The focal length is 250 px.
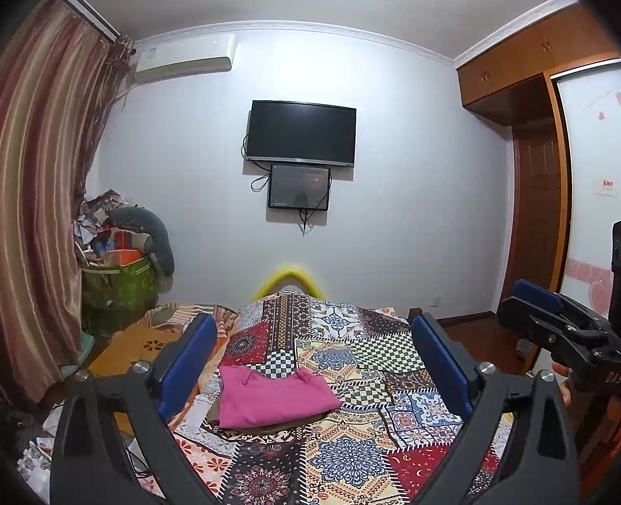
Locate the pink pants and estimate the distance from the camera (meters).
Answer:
[271,400], 0.447 meters

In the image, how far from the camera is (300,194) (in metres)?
1.58

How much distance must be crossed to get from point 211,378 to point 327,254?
1301 mm

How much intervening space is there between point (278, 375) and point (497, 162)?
2551 millimetres

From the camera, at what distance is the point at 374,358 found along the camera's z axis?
0.70 metres

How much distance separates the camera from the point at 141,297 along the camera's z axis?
131.2cm

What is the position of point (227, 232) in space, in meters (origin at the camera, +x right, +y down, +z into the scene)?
(-0.578, -0.135, 1.645)

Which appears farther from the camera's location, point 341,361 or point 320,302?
point 320,302

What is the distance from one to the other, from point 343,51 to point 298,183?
1201 millimetres

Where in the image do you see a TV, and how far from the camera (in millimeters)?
[301, 133], 1510 millimeters

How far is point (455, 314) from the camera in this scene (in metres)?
2.03

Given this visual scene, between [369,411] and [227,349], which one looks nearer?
[369,411]

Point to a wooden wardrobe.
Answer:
[533,213]

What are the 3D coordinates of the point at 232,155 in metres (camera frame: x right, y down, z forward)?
(-0.545, -0.668, 1.555)

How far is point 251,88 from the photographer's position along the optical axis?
146.9cm

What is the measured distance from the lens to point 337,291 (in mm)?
1819

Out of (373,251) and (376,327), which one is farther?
(373,251)

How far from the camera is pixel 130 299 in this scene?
3.930 ft

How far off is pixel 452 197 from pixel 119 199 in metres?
2.67

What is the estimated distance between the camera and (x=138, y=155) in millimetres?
1452

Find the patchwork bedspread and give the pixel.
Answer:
[353,462]
